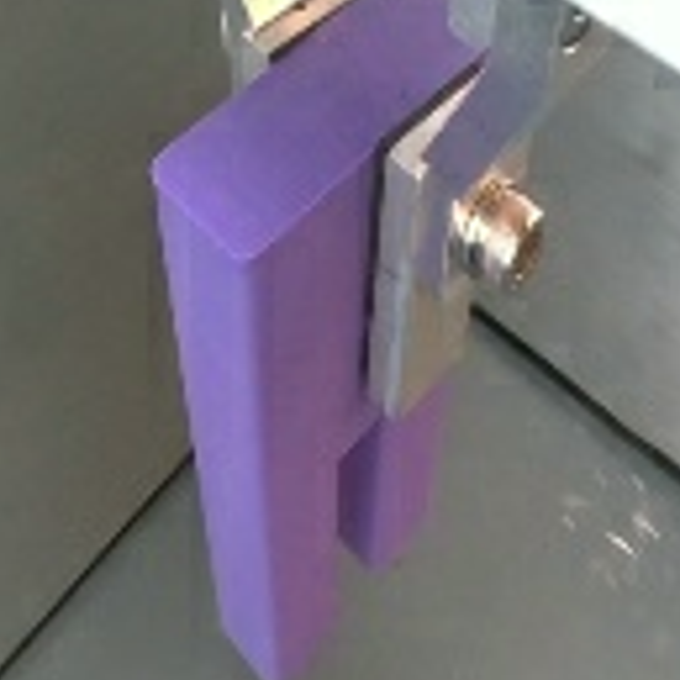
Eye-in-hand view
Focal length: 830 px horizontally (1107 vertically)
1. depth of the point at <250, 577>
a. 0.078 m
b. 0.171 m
b
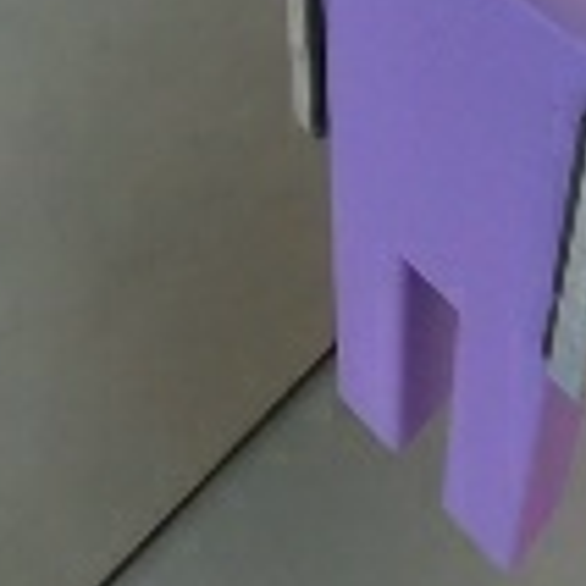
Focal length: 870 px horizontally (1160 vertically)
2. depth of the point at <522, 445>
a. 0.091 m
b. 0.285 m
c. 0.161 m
c
